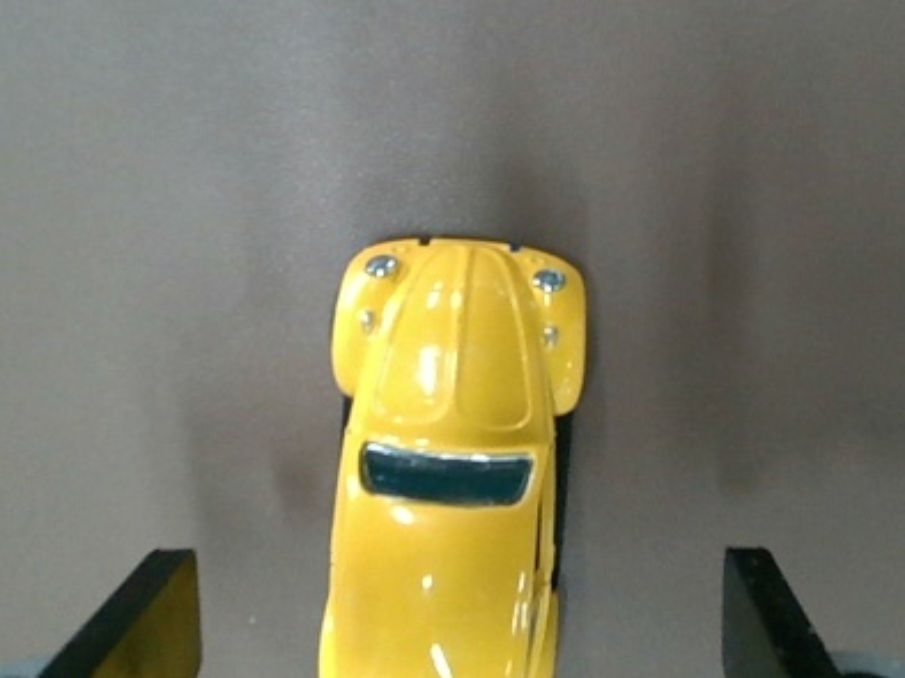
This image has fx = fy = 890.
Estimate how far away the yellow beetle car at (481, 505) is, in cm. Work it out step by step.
Real size: about 4.0 cm
Opposite edges: (337, 500), (562, 509)
Size in the image = sqrt((562 - 337)^2 + (509 - 500)^2) = 225 px
Depth = focal length * real size / size in the image = 890 * 4.0 / 225 = 15.8 cm
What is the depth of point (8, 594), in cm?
18.7
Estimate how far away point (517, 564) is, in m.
0.154
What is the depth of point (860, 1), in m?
0.172
